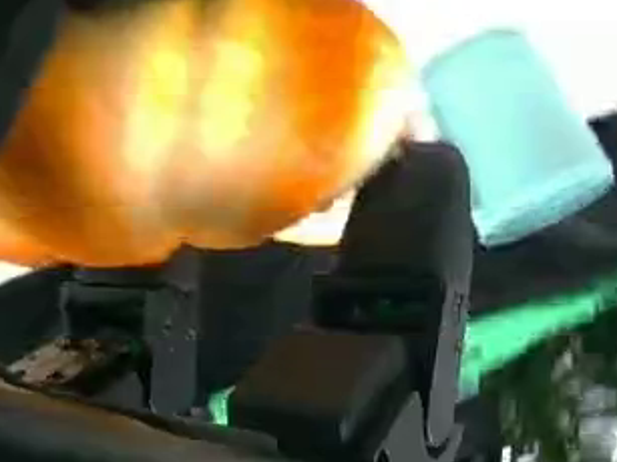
For the surface at (463, 93) and the surface at (559, 438), which is farther from the camera?
=> surface at (559, 438)
depth of the mug @ (513, 163)
In m, please. Leave out the unit.
=> 0.39
What is the Euclidean distance between the surface at (597, 390) and the mug @ (513, 163) in m? Leave out the unit.
=> 3.99
From this vantage point, how far off is the surface at (597, 390) in m? Leave out the unit.
=> 4.01
quick check: the surface at (453, 41) or the surface at (547, 416) closer to cam?
=> surface at (453, 41)
